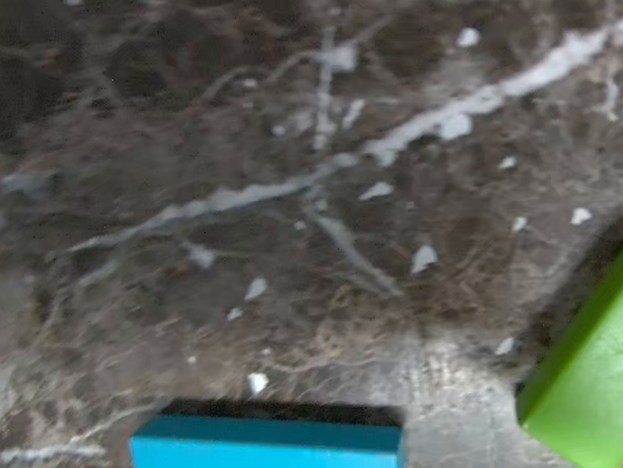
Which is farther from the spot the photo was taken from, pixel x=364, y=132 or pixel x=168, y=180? pixel x=168, y=180
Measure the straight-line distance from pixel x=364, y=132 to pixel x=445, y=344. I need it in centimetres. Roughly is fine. 6
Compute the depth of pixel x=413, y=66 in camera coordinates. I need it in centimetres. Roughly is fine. 12
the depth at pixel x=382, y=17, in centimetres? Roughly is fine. 13
